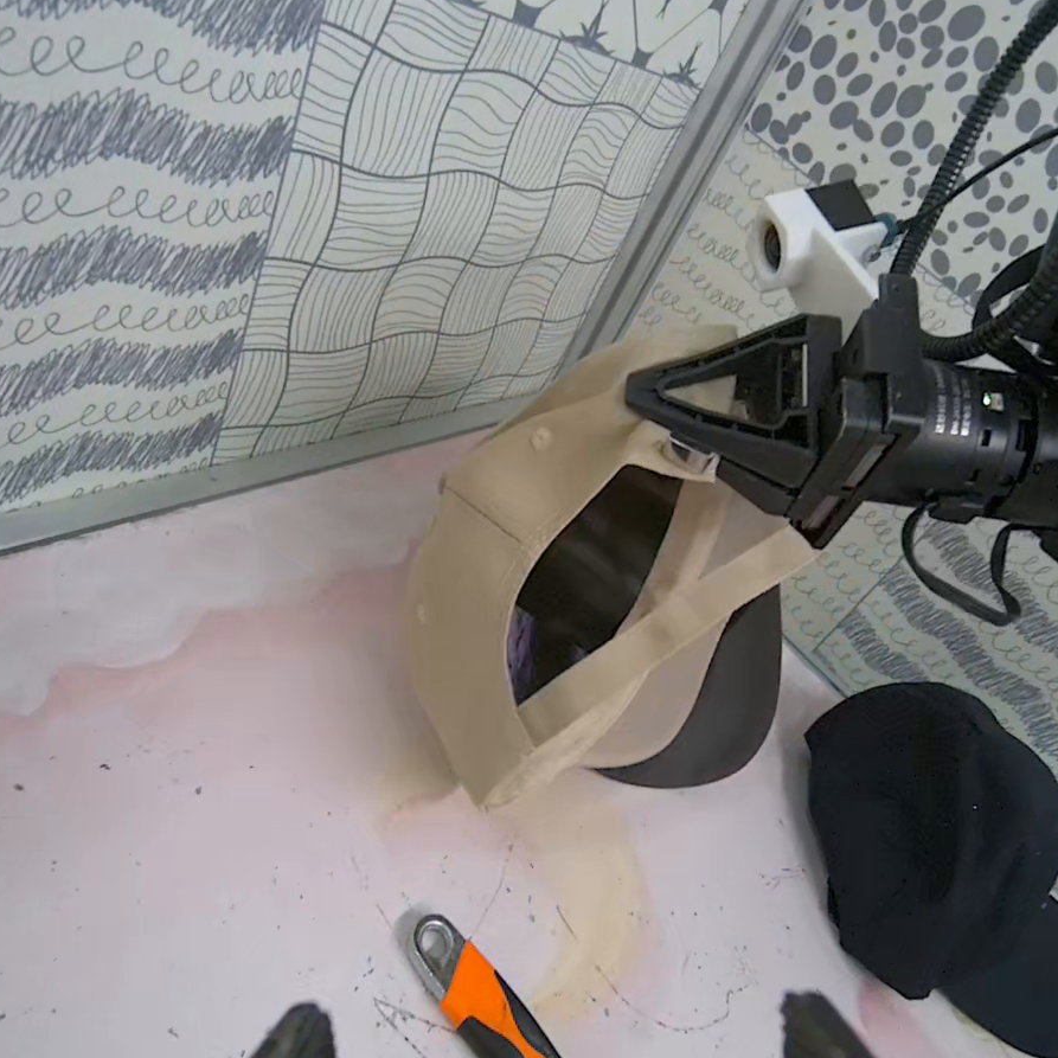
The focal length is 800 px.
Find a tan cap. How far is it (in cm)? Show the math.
Pixel: (610, 709)
Endpoints: (535, 400), (661, 747)
Apparent span = √((661 - 535)² + (747 - 400)²) = 369 px
Actual span ≈ 18.1 cm
Depth = focal length × actual span / apparent span = 800 × 18.1 / 369 = 39.2 cm
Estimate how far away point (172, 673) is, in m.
0.383
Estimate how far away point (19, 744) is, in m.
0.331
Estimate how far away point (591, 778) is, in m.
0.467
